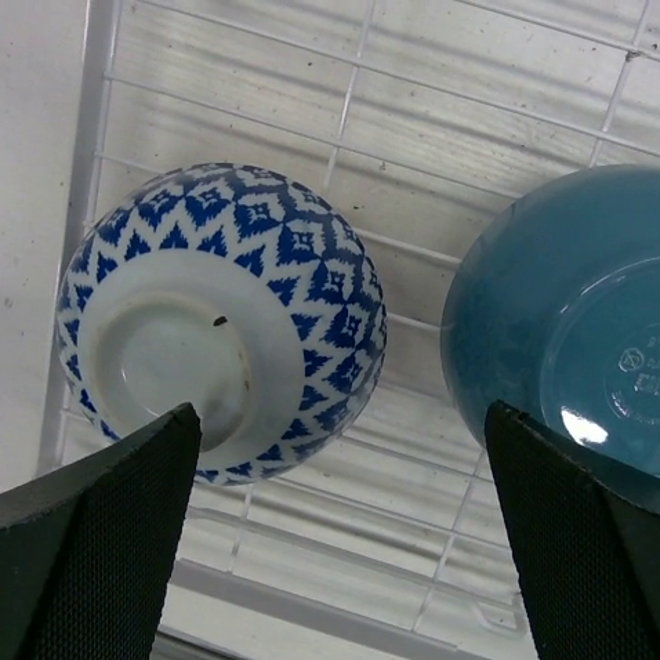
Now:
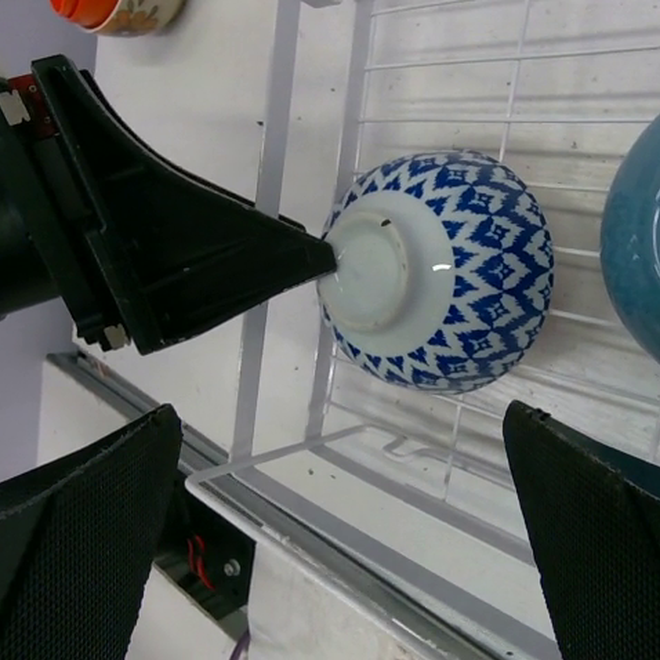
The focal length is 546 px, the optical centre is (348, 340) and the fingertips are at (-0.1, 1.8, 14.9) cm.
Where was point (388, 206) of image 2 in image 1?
[213, 282]
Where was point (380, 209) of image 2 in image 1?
[201, 286]
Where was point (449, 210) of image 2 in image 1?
[300, 299]
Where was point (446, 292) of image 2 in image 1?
[293, 406]
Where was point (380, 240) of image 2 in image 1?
[213, 344]
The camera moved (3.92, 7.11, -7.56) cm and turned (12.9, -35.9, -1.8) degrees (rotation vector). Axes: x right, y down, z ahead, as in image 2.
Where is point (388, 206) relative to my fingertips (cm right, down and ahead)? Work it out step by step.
In image 1: (213, 282)
Lens distortion: small
Corrected for the turn = (213, 282) rotated by (-12.9, 35.9, 1.8) degrees = (570, 411)
Disparity in y = 411 - 206 = 205 px
Pixels from centre = 411 - 340 = 71 px
Depth = (focal length · move down - pixels from centre · move ahead) / disparity = (546 · 7.11 - 71 · (-7.56)) / 205 = (3882.06 - (-536.76)) / 205 = 4418.82 / 205 = 21.6 cm
Right of the camera = (x - centre x) · depth / focal length = (388 - 348) · 21.6 / 546 = 1.6 cm
Down from the camera = (y - centre y) · depth / focal length = (206 - 340) · 21.6 / 546 = -5.3 cm
Offset = (right, down, depth) - fingertips = (1.6, -5.3, 21.6) - (-0.1, 1.8, 14.9) = (1.7, -7.1, 6.7) cm
Between the fingers? no
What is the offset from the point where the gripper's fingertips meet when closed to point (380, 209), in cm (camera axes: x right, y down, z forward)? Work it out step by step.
In image 1: (201, 286)
Lens distortion: small
Corrected for the turn = (201, 286) rotated by (-12.9, 35.9, 1.8) degrees = (557, 415)
Disparity in y = 415 - 209 = 206 px
Pixels from centre = 415 - 340 = 75 px
Depth = (focal length · move down - pixels from centre · move ahead) / disparity = (546 · 7.11 - 75 · (-7.56)) / 206 = (3882.06 - (-567)) / 206 = 4449.06 / 206 = 21.6 cm
Right of the camera = (x - centre x) · depth / focal length = (380 - 348) · 21.6 / 546 = 1.3 cm
Down from the camera = (y - centre y) · depth / focal length = (209 - 340) · 21.6 / 546 = -5.2 cm
Offset = (right, down, depth) - fingertips = (1.3, -5.2, 21.6) - (-0.1, 1.8, 14.9) = (1.4, -7.0, 6.7) cm
Between the fingers? no
